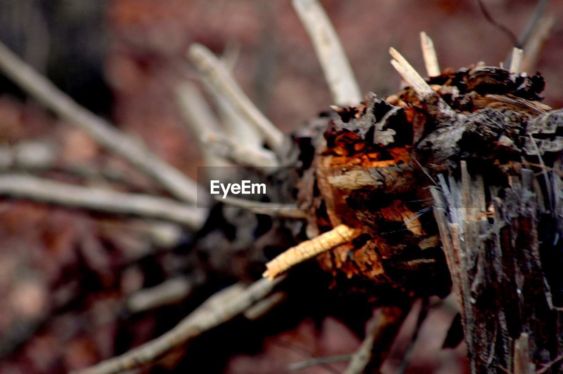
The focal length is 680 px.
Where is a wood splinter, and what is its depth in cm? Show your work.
Pixel: (309, 249)
Edge pixels: (261, 274), (359, 230)
Apparent size = √((359 − 261)² + (274 − 230)²) = 107 px
Physical size ≈ 5.5 cm
Depth = focal length × physical size ÷ apparent size = 680 × 5.5 ÷ 107 = 35.0 cm
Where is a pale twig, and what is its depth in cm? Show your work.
Pixel: (234, 93)
Edge pixels: (190, 46), (281, 146)
Apparent size = √((281 − 190)² + (146 − 46)²) = 135 px
Physical size ≈ 9.7 cm
Depth = focal length × physical size ÷ apparent size = 680 × 9.7 ÷ 135 = 48.9 cm
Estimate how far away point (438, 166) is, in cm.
31.6
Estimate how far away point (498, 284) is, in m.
0.302
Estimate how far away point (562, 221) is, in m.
0.299
